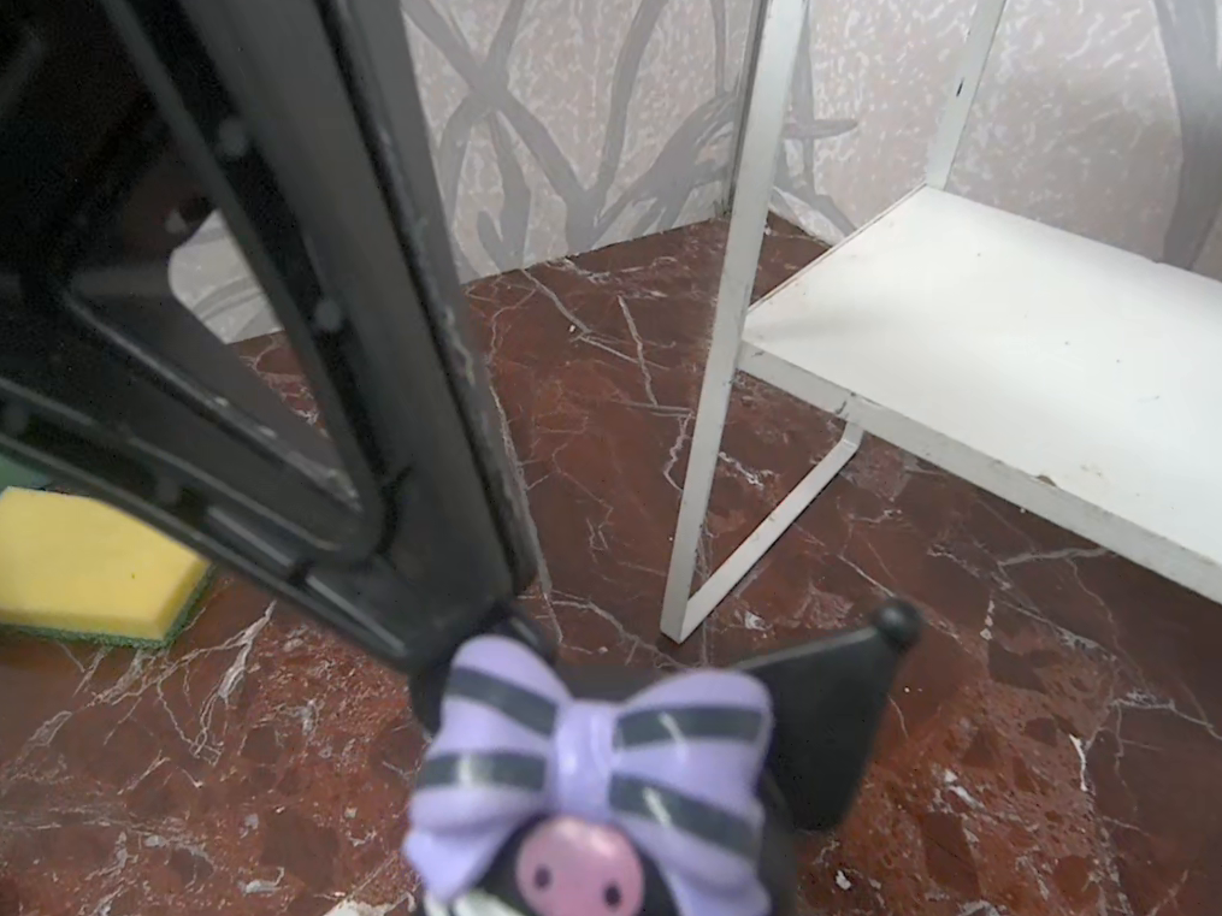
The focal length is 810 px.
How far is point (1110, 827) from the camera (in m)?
0.345
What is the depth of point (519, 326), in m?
0.616
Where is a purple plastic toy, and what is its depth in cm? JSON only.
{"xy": [588, 825], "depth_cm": 7.0}
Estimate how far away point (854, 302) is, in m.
0.324
